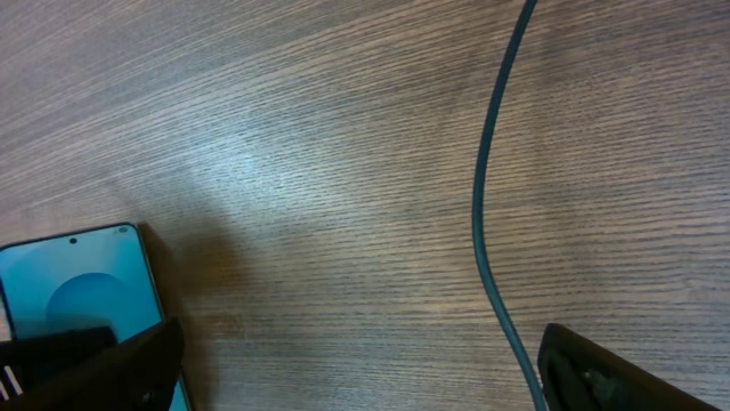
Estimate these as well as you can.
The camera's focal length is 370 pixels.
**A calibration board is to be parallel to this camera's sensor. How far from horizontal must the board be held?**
19 degrees

